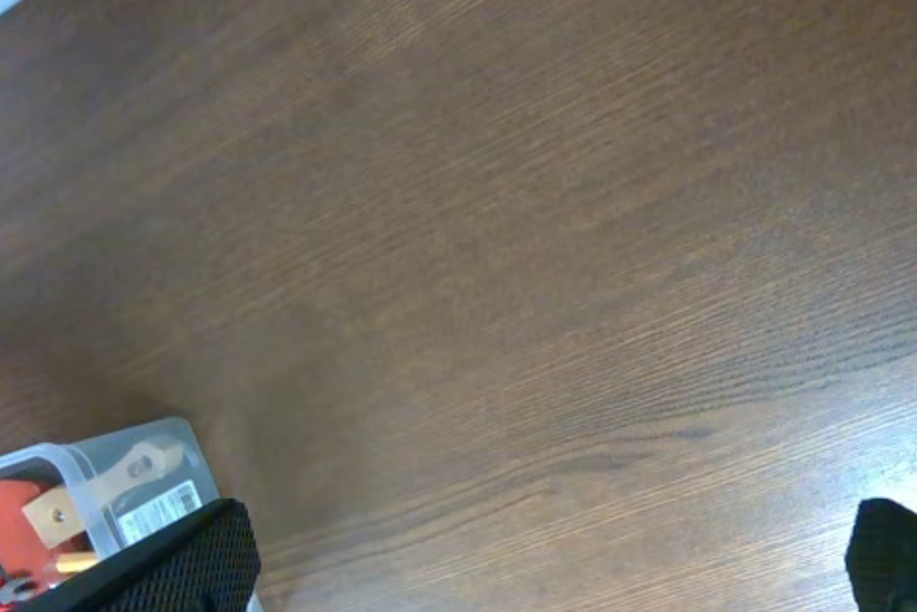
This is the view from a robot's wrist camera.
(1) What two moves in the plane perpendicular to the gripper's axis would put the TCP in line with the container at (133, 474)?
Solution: left 231 mm / down 160 mm
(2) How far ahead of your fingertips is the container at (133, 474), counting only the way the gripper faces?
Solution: 201 mm
